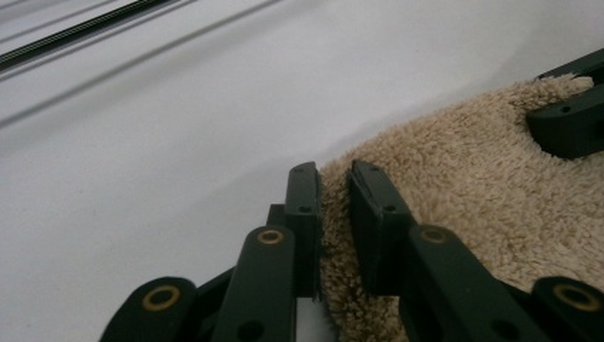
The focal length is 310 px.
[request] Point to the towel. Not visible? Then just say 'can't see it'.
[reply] (462, 187)
